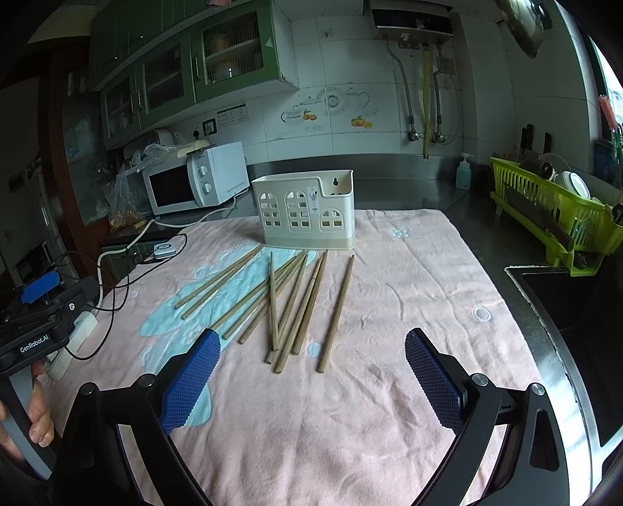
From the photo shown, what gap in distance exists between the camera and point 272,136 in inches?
41.97

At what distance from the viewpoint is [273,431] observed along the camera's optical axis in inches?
7.14

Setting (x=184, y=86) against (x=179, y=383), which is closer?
(x=179, y=383)

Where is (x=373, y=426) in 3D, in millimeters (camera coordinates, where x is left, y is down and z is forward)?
(-57, 146, 175)

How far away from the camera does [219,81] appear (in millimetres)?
674

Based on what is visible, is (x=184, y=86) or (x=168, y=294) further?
(x=184, y=86)

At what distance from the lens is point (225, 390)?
22.3 cm

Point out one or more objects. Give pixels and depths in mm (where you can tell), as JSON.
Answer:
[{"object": "holder", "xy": [306, 210], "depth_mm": 437}, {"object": "chopsticks", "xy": [288, 313], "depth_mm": 320}, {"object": "green dish rack", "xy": [557, 218]}, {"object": "sink", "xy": [576, 319]}]

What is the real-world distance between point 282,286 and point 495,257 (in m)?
0.437

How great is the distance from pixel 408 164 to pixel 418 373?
1.138 meters

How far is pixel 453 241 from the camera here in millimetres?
441

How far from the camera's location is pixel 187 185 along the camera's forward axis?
2.914ft

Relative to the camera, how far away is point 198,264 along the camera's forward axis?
48.0cm

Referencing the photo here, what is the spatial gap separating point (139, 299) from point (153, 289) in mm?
37

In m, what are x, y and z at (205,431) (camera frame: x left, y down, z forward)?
(0.105, 0.166, 0.179)

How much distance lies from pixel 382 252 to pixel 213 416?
0.377 m

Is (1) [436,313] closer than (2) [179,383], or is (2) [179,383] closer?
(2) [179,383]

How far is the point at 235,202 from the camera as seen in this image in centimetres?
94.6
